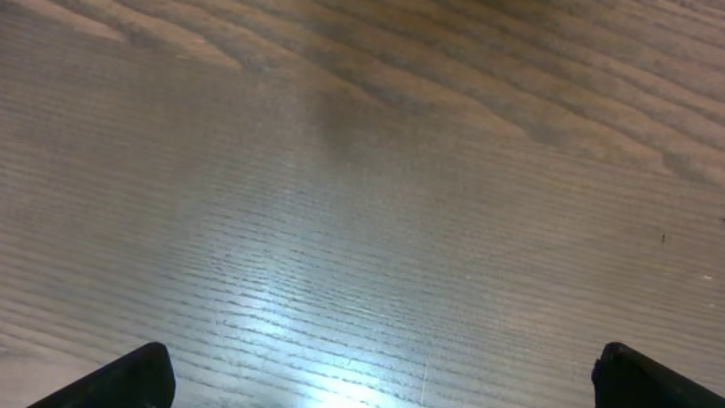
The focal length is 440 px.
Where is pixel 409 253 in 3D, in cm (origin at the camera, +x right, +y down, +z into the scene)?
(2.7, 2.8, 24.9)

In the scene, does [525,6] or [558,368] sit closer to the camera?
[525,6]

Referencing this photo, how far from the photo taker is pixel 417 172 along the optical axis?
24.4cm

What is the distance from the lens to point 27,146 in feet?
0.802

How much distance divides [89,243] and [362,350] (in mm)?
166

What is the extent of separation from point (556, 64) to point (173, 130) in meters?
0.213

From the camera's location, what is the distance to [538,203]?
0.805 ft

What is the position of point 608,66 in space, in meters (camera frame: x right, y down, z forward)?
(0.136, -0.076, 0.237)

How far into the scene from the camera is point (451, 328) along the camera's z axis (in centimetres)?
25.4

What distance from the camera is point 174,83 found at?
24.1cm

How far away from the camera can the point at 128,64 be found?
24.0 centimetres

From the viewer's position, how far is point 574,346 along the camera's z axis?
0.254 m

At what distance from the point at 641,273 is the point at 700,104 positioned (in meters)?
0.101

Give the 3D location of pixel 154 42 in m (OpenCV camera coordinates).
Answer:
(-0.110, -0.086, 0.239)

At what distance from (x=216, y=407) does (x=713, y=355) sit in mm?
302

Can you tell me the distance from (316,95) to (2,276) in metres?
0.204

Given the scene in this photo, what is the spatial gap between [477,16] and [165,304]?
23.6 cm

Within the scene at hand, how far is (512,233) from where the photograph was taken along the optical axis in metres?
0.247

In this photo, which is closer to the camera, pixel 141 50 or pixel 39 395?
pixel 141 50

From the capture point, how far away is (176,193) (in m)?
0.247
